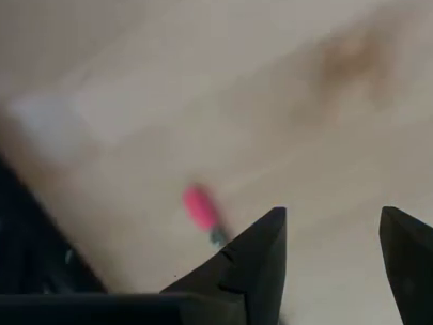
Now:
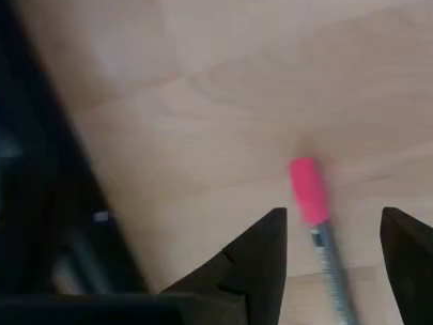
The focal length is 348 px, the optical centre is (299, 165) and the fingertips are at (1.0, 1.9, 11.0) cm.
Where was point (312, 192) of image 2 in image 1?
[204, 209]
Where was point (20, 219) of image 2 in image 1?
[10, 269]
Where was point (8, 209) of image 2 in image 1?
out of view
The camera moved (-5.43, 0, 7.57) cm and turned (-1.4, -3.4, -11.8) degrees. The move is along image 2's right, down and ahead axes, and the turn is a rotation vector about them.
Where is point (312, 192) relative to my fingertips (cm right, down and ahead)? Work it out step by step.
Match in image 1: (204, 209)
Lens distortion: small
Corrected for the turn = (204, 209) rotated by (1.4, 3.4, 11.8) degrees = (220, 182)
Parallax in x = 220 - 312 = -92 px
Pixels from centre = 220 - 299 = -79 px
Depth = (focal length · move right - pixels from centre · move ahead) / parallax = (348 · (-5.43) - (-79) · 7.57) / (-92) = (-1889.64 - (-598.03)) / (-92) = -1291.61 / (-92) = 14.0 cm
Right of the camera = (x - centre x) · depth / focal length = (312 - 299) · 14.0 / 348 = 0.5 cm
Down from the camera = (y - centre y) · depth / focal length = (192 - 165) · 14.0 / 348 = 1.1 cm
From the fingertips = (right, down, depth) - fingertips = (0.5, 1.1, 14.0) - (1.0, 1.9, 11.0) = (-0.5, -0.8, 3.0) cm
Would closing now pinch that exact spot? no
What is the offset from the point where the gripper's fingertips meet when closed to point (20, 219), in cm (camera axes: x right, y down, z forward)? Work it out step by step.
Match in image 1: (10, 269)
Lens distortion: small
Corrected for the turn = (10, 269) rotated by (1.4, 3.4, 11.8) degrees = (31, 199)
Parallax in y = 199 - 219 = -20 px
Pixels from centre = 199 - 165 = 34 px
Depth = (focal length · move down - pixels from centre · move ahead) / parallax = (348 · 0 - 34 · 7.57) / (-20) = (0 - 257.38) / (-20) = -257.38 / (-20) = 12.9 cm
Right of the camera = (x - centre x) · depth / focal length = (20 - 299) · 12.9 / 348 = -10.3 cm
Down from the camera = (y - centre y) · depth / focal length = (219 - 165) · 12.9 / 348 = 2.0 cm
From the fingertips = (right, down, depth) - fingertips = (-10.3, 2.0, 12.9) - (1.0, 1.9, 11.0) = (-11.3, 0.1, 1.9) cm
Would closing now pinch that exact spot? no
